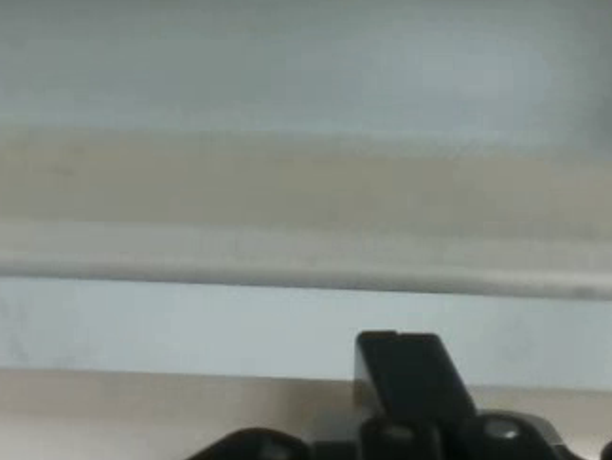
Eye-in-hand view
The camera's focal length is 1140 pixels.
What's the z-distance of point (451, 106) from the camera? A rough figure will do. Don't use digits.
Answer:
sixteen inches
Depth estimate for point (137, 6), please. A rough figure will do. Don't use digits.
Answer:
sixteen inches
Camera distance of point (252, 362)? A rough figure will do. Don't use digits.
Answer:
fifteen inches
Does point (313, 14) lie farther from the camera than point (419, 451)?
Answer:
yes
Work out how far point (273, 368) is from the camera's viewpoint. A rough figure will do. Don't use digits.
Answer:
fifteen inches
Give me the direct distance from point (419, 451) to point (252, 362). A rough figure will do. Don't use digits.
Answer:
ten inches
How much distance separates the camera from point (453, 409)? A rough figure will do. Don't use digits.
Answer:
six inches
